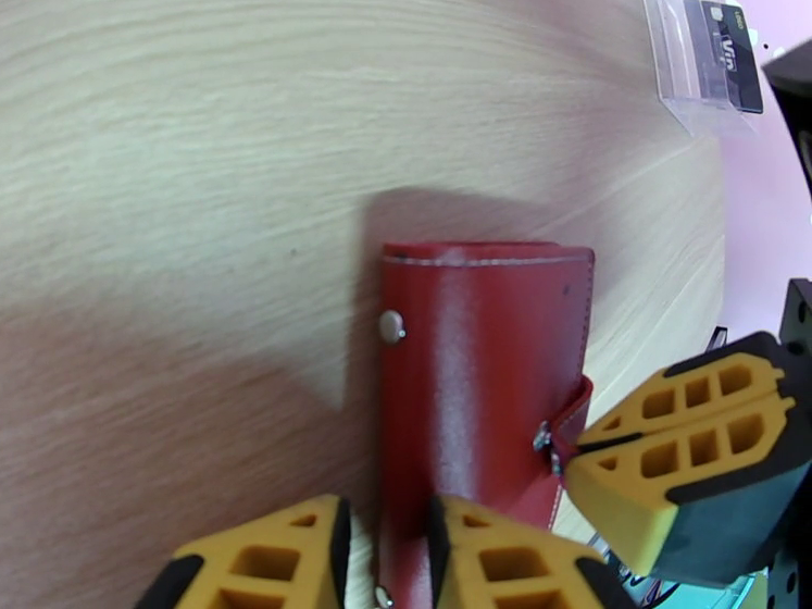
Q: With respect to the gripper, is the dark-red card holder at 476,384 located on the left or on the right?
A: Right, that's it.
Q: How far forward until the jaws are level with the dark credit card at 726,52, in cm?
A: 20.0 cm more.
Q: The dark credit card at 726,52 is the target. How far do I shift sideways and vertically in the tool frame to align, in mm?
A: The gripper should go 239 mm to the right and 134 mm up.
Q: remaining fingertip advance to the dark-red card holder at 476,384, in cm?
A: Estimated 1.4 cm.
